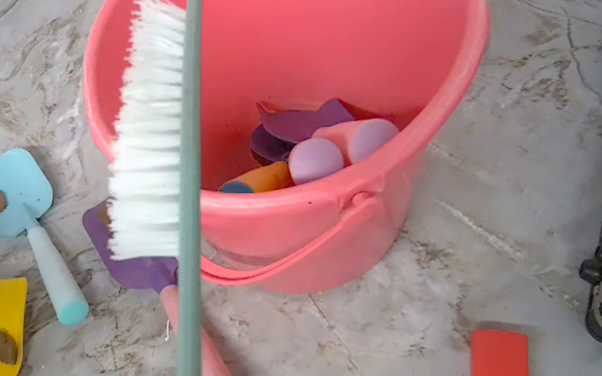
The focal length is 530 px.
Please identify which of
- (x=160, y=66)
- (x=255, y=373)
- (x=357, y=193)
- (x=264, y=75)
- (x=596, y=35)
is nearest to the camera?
(x=160, y=66)

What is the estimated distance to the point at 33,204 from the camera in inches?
18.13

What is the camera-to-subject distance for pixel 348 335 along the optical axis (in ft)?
1.245

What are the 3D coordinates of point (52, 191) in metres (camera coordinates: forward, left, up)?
(0.458, 0.233, -0.002)

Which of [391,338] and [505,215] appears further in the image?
[505,215]

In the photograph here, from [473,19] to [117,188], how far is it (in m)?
0.205

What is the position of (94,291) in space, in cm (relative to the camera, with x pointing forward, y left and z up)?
(41.6, 17.5, -8.2)

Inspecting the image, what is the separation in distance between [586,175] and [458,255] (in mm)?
102

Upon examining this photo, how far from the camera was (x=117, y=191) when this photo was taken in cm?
10.9

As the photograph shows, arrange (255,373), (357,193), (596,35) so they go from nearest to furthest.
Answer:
(357,193) < (255,373) < (596,35)

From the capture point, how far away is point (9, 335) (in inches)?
15.49

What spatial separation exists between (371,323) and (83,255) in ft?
0.806

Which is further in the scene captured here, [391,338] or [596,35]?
[596,35]

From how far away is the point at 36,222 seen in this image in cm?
44.5

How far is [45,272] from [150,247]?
0.353m

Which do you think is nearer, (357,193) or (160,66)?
(160,66)

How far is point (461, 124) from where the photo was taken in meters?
0.452

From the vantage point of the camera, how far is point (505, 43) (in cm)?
48.3

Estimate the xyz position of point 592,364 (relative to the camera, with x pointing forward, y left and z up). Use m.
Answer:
(0.359, -0.171, -0.102)

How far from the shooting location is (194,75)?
0.401 feet

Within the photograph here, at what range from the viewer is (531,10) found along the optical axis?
0.496 m

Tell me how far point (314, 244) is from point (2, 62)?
1.629ft

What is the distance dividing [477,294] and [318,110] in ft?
0.545
